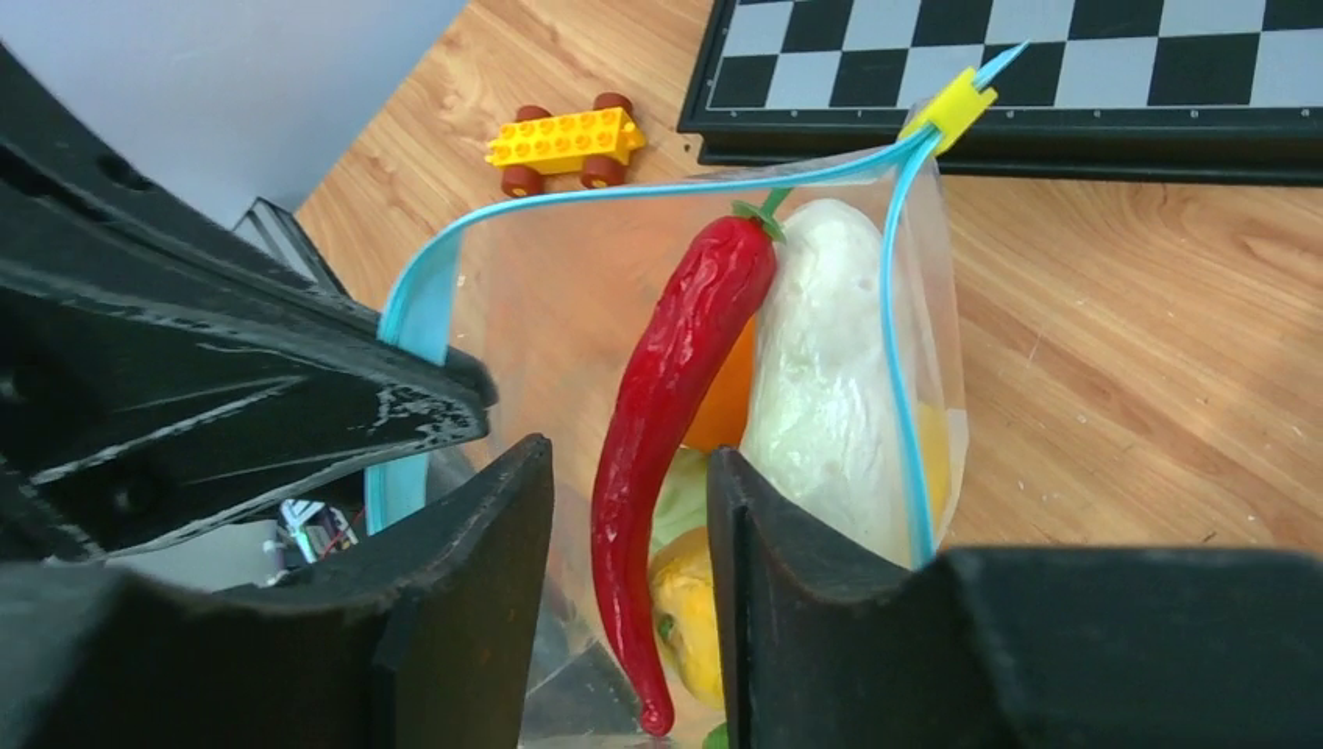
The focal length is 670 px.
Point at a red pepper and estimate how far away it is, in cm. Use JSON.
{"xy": [718, 284], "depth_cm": 17.9}
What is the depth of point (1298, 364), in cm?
27.7
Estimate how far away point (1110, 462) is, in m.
0.294
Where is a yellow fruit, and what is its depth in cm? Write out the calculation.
Location: (682, 562)
Edge pixels: (677, 537), (690, 691)
Size in the image = √((690 − 677)² + (691 − 537)²) = 155 px
Actual size ≈ 4.7 cm
Depth = focal length × actual size / size in the image = 670 × 4.7 / 155 = 20.3 cm
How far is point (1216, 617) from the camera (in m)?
0.032
